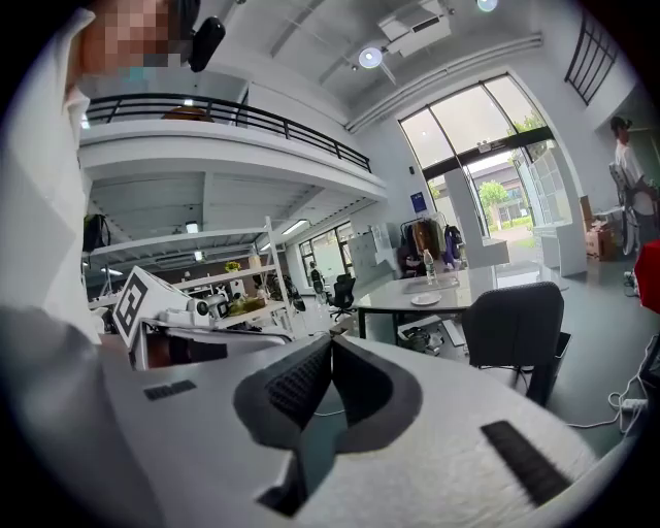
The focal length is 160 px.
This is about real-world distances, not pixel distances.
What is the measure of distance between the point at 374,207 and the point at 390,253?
1.481 metres

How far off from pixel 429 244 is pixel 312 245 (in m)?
4.219

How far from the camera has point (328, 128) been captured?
128.20 inches

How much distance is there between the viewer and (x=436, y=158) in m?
3.086

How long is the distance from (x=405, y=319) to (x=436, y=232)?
6.914 feet

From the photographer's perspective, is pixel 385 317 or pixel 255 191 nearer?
pixel 385 317

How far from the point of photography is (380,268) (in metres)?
3.817

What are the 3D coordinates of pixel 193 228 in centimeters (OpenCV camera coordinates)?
(-248.5, -51.8, 220.0)

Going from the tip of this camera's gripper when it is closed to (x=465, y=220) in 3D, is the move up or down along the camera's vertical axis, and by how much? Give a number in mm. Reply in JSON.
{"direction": "up", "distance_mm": 578}

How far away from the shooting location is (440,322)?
1578 mm

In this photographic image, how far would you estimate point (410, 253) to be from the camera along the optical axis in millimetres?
3301

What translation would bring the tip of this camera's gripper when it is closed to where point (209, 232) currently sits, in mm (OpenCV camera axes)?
(-1168, -291, 1145)

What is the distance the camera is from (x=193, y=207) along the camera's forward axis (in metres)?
2.211

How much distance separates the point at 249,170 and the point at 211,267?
15.681ft

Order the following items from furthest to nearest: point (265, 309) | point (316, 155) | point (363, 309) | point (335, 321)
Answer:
point (335, 321) > point (316, 155) > point (265, 309) > point (363, 309)

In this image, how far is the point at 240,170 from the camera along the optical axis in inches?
61.16

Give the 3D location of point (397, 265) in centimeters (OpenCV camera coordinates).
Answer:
(154.9, 19.4, 352.4)

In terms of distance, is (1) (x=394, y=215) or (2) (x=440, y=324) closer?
(2) (x=440, y=324)

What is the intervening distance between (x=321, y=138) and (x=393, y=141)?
207.5cm

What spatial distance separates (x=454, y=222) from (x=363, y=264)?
2577 mm

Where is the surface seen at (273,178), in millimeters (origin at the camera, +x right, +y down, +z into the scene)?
(-1009, -1351, 2411)

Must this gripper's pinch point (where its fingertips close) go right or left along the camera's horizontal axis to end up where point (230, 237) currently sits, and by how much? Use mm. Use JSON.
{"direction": "left", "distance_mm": 1189}

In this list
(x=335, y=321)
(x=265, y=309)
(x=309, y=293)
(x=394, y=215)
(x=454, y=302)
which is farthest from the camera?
(x=309, y=293)

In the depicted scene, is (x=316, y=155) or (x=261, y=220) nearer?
(x=316, y=155)

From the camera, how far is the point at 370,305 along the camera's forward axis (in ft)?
2.977

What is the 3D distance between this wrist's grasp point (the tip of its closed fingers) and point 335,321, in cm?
353.2

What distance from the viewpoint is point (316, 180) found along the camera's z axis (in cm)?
234.1
